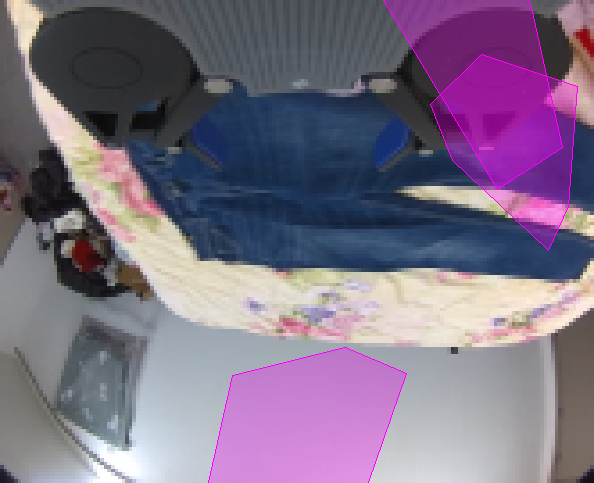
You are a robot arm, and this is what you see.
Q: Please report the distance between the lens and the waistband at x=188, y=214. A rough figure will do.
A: 0.51 meters.
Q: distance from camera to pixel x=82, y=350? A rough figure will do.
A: 1.79 meters.
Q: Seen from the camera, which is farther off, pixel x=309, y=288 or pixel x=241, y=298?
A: Pixel x=241, y=298.
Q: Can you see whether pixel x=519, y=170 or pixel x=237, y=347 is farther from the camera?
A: Pixel x=237, y=347.
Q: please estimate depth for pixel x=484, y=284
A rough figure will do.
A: 0.58 meters.
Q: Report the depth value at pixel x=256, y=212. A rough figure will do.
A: 0.46 meters.
